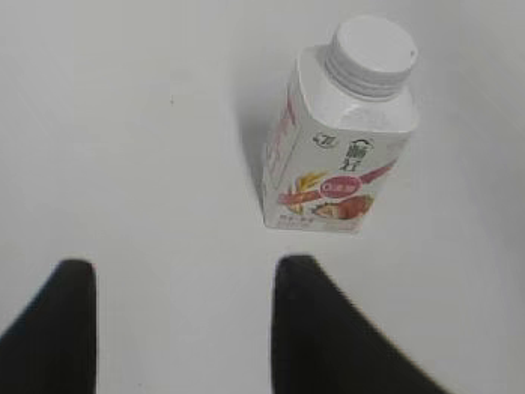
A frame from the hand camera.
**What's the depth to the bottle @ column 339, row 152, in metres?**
~0.358 metres

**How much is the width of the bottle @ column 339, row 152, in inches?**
~2.4 inches

